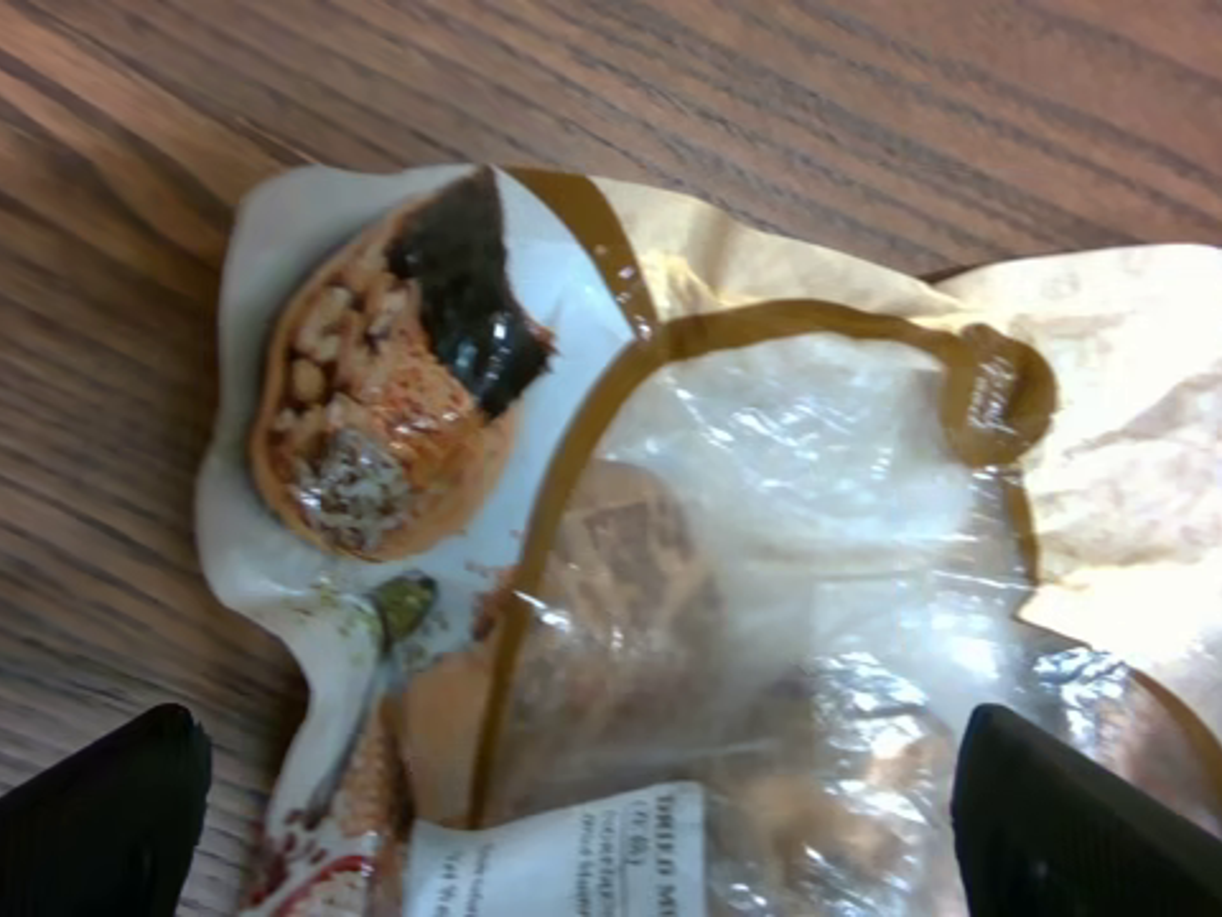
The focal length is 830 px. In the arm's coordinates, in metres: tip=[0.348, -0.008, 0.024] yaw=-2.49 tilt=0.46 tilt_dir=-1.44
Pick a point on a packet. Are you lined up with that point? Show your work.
Packet: at (635, 559)
Where the gripper would land: (520, 682)
Error right in the image ≈ 0.018 m
Error up in the image ≈ 0.017 m
Image right, in the arm's axes = (cos(yaw), sin(yaw)) = (cos(-2.49), sin(-2.49)) = (-0.795, -0.606)
Image up, in the arm's axes = (-sin(yaw), cos(yaw)) = (0.606, -0.795)
Move = error right · image right + error up · image up = 0.018 · (-0.795, -0.606) + 0.017 · (0.606, -0.795) = (-0.004, -0.024) m
Target = tip + move = (0.348, -0.008) + (-0.004, -0.024) = (0.344, -0.032) m
Distance to move = √((-0.004)² + (-0.024)²) = 0.024 m
Lined up (within 0.02 m)? 0.024 ≥ 0.02, so no
